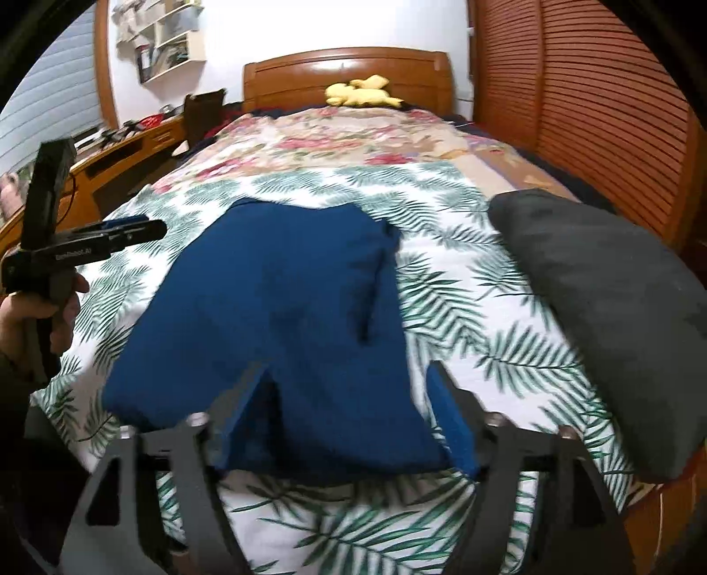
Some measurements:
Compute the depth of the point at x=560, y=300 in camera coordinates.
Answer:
19.4 centimeters
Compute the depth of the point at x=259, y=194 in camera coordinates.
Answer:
51.1 centimeters
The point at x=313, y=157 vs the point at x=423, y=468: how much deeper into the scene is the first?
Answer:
58.4 centimeters
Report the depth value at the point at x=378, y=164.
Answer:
61.5 centimeters
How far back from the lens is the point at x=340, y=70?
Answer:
130.4 centimeters
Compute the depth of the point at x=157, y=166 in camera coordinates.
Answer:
128.3 centimeters
